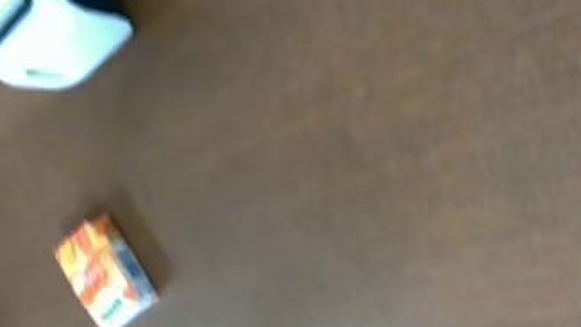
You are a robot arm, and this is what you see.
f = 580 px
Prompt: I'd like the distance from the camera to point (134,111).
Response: Approximately 40.1 centimetres.

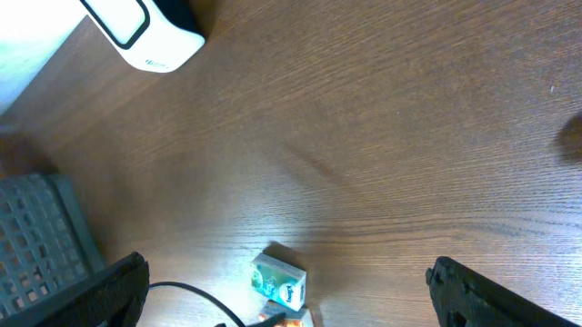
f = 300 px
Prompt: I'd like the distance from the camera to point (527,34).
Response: Approximately 21.0 centimetres.

